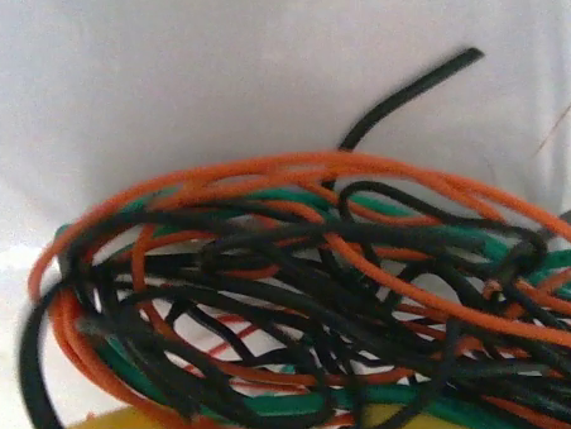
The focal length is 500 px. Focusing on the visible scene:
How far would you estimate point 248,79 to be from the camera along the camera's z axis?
91 mm

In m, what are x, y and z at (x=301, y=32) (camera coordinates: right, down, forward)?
(0.003, -0.032, 0.089)

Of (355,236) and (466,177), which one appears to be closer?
(355,236)

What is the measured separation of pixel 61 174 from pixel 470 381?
0.08 meters

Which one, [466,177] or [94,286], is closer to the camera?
[94,286]

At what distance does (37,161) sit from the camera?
0.09 m

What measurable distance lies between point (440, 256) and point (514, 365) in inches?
0.86

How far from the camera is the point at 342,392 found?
8.8 centimetres

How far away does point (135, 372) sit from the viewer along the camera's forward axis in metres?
0.08

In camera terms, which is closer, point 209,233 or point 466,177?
point 209,233

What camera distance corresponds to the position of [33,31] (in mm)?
82

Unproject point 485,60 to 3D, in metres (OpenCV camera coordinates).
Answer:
(0.037, -0.029, 0.096)

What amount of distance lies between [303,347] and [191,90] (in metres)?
0.05

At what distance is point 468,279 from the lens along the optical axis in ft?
0.30

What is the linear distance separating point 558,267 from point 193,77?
0.250ft

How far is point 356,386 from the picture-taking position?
3.45 inches

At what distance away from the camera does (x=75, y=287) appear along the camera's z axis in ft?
0.27

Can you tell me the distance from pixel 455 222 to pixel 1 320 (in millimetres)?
98

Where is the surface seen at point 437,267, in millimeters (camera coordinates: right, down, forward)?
(28, 10, 93)

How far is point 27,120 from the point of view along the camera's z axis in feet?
0.29
